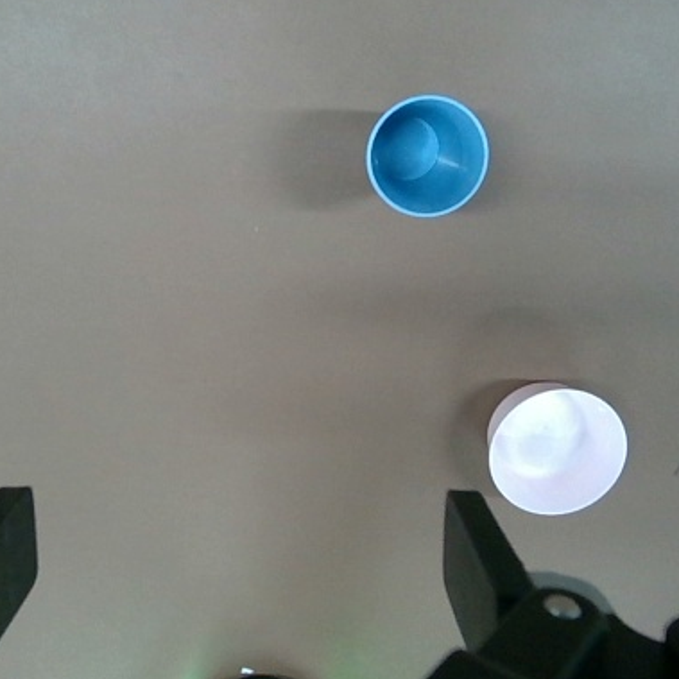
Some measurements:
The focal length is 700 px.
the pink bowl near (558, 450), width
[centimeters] 12 cm
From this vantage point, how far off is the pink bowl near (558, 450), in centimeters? 63 cm
